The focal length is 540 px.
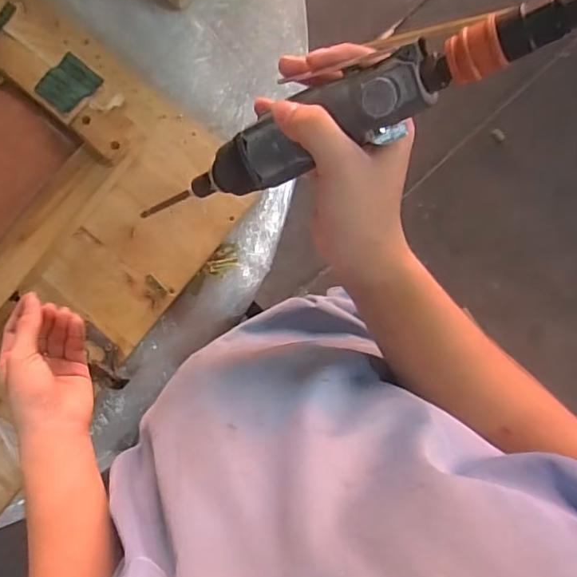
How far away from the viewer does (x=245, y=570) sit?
0.221m

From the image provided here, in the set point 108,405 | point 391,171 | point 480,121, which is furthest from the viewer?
point 480,121

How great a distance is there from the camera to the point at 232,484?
0.282 m

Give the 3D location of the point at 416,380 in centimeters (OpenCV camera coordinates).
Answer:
(8.7, 6.5, 38.8)

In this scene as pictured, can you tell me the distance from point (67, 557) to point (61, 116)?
1.416 feet

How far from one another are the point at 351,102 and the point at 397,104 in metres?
0.029

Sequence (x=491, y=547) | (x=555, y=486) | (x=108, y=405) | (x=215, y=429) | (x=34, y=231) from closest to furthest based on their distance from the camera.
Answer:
(x=491, y=547), (x=555, y=486), (x=215, y=429), (x=34, y=231), (x=108, y=405)

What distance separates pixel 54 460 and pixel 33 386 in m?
0.067

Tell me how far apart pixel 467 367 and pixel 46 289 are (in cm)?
45.7

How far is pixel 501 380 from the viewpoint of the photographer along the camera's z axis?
14.85 inches

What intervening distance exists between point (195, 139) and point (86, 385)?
31.7cm

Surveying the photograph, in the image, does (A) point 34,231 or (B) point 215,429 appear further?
(A) point 34,231

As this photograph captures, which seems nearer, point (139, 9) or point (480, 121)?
point (139, 9)

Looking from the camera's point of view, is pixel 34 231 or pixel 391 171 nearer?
pixel 391 171

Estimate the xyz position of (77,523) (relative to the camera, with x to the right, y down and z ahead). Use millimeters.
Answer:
(-173, 192, 415)

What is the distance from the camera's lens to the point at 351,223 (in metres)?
0.366

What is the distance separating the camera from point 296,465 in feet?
0.914

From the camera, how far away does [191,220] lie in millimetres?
615

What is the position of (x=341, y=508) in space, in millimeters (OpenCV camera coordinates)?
(23, 97, 237)

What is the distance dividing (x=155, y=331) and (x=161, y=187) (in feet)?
0.557

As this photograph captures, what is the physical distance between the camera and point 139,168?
2.049 feet

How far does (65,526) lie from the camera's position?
0.408 m

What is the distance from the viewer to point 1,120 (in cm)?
55.4
